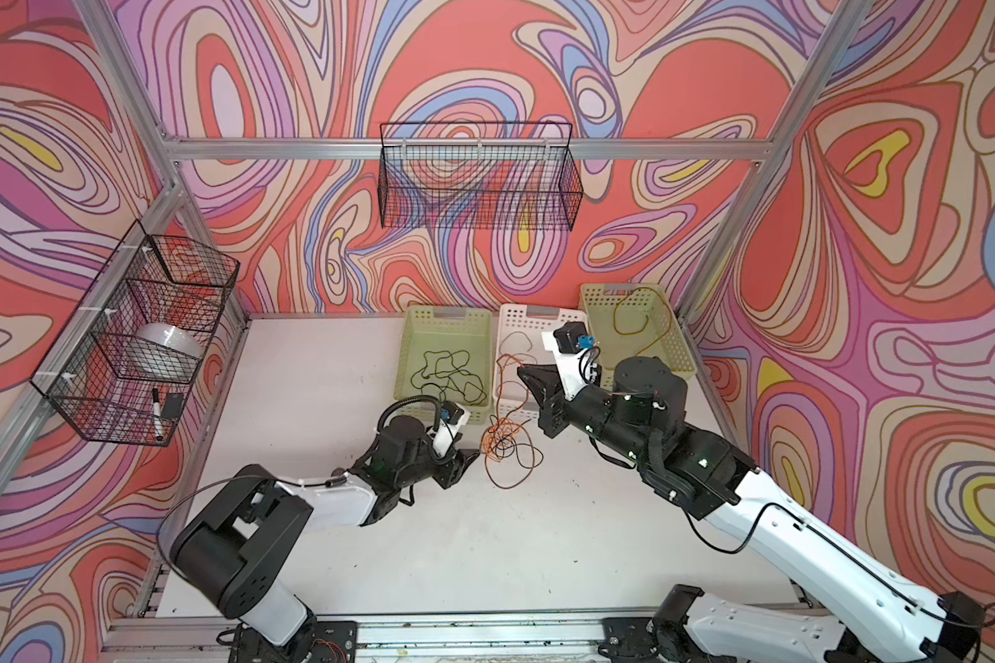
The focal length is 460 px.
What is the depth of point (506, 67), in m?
0.849
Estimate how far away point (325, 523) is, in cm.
57.6
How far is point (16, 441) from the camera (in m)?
0.570
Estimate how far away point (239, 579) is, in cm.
43.8
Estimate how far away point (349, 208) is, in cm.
105.2
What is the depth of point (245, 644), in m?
0.737
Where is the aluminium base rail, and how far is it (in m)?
(132, 648), 0.748 m
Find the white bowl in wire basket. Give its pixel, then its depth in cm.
(160, 347), 70.8 cm
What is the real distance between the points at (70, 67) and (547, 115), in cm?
80.7
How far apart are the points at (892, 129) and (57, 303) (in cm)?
126.6
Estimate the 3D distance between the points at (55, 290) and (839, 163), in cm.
127.3
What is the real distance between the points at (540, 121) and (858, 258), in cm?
59.9
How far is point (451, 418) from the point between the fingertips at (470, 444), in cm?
13.8
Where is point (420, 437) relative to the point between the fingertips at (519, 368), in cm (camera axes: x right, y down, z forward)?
-14.6, 10.6, 4.8
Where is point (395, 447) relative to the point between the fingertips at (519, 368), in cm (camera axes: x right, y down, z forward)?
-18.2, 11.7, 2.5
